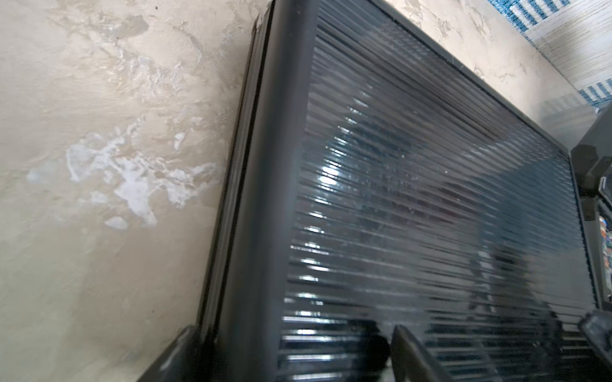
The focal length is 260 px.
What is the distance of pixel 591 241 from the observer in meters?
0.285

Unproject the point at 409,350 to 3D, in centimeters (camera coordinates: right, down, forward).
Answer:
(3.5, 5.0, 9.1)

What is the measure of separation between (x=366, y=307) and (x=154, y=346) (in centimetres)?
9.2

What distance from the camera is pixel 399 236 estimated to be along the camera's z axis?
0.133 metres

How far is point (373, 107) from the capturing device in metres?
0.140

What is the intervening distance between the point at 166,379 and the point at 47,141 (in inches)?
3.97

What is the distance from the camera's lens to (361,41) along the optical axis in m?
0.145

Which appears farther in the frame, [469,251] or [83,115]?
[469,251]

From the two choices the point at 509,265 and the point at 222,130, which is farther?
the point at 509,265

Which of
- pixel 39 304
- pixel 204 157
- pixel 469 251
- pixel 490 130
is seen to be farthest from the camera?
pixel 490 130

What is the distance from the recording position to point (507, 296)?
0.566 feet

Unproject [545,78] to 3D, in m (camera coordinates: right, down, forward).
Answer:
(0.416, -0.183, 0.471)

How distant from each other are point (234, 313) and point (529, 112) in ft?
1.645

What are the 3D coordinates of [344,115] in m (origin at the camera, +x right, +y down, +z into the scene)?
(0.019, -0.035, 0.129)

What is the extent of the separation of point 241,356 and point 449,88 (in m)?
0.194

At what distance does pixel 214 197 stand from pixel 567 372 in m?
0.256

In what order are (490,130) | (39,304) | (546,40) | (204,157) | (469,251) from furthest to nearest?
1. (546,40)
2. (490,130)
3. (469,251)
4. (204,157)
5. (39,304)

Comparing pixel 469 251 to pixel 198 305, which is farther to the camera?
pixel 469 251

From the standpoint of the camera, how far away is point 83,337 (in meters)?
0.098

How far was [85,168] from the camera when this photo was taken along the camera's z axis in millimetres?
108

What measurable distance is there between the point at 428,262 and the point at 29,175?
18.2 centimetres

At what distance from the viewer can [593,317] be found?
20.5 cm

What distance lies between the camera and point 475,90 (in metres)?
0.201
